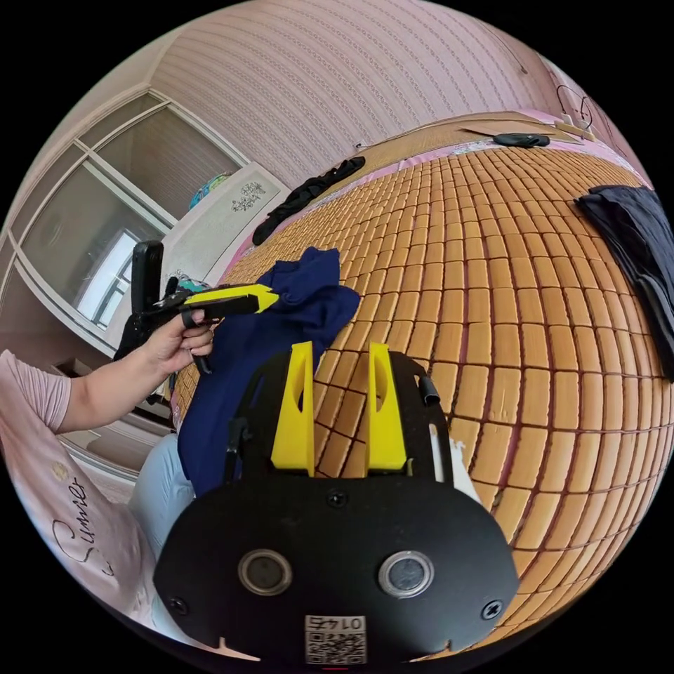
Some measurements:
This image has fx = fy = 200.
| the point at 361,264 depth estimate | 26.2 centimeters |
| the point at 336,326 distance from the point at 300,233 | 47.4 centimeters |
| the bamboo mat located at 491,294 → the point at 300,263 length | 31.2 centimeters |
